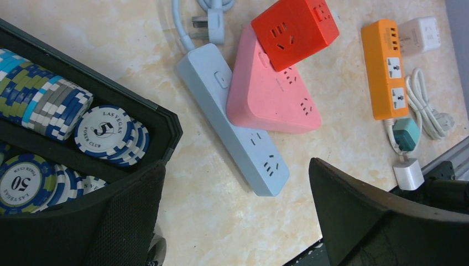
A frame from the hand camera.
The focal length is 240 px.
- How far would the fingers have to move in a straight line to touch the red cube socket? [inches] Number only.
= 5.8
